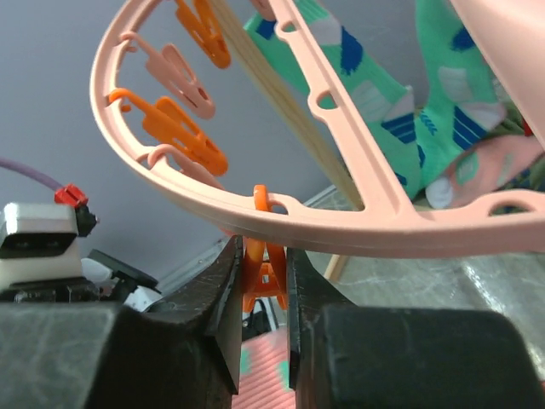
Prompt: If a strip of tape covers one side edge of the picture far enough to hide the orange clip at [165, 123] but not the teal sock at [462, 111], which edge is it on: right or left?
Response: left

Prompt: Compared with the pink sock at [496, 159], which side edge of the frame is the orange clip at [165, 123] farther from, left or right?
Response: right

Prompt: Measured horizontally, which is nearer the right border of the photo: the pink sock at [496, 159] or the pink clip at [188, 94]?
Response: the pink sock

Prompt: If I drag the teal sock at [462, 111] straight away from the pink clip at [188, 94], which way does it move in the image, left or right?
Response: right

